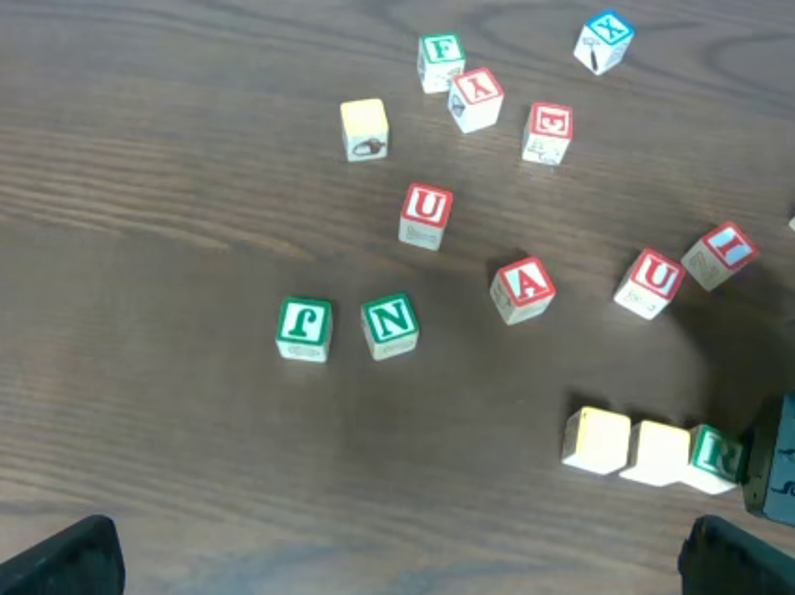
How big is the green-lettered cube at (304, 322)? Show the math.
Physical span ≈ 3.7 cm
Opposite edges: (300, 358), (308, 298)
Span in pixels = √((308 − 300)² + (358 − 298)²) = 61 px
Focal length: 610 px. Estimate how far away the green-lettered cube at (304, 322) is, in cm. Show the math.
Depth = focal length × physical span / span in pixels = 610 × 3.7 / 61 = 37.0 cm
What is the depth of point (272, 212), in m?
0.436
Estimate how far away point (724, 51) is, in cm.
51.7
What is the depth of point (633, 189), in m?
0.459
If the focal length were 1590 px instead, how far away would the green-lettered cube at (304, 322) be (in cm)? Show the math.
Depth = focal length × physical span / span in pixels = 1590 × 3.7 / 61 = 96.4 cm
